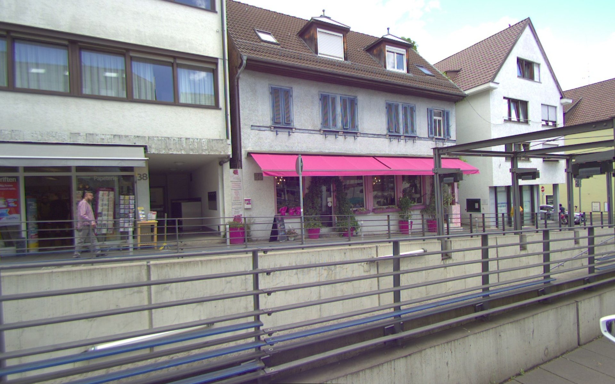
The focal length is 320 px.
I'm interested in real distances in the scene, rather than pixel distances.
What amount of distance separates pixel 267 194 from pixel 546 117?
22.1 m

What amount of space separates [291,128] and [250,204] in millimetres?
3455

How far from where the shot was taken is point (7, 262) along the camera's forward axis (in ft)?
24.9

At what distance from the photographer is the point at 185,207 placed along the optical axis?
14.7 metres

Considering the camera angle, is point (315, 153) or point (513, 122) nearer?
point (315, 153)

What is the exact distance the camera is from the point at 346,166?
1278 cm

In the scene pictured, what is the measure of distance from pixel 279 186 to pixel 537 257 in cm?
1153

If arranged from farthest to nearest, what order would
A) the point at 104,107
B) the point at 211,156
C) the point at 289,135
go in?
the point at 289,135
the point at 211,156
the point at 104,107

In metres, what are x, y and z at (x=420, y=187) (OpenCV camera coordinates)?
(5.91, -0.35, 16.81)

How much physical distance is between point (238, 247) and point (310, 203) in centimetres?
399

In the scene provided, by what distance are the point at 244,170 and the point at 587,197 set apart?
117 ft

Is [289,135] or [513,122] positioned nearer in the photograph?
[289,135]

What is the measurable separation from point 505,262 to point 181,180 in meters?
16.7

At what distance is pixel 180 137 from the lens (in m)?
9.99

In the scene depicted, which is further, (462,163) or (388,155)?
(462,163)

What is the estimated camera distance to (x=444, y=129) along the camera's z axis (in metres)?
17.5

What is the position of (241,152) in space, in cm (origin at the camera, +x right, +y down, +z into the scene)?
(-261, -153, 1196)

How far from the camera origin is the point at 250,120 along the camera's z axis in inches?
481

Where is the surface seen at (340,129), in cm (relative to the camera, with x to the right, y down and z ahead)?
(140, -281, 1408)

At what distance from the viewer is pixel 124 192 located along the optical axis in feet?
32.1

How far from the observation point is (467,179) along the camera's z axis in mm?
20670

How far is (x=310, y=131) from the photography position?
1342 cm

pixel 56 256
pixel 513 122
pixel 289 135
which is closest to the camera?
pixel 56 256
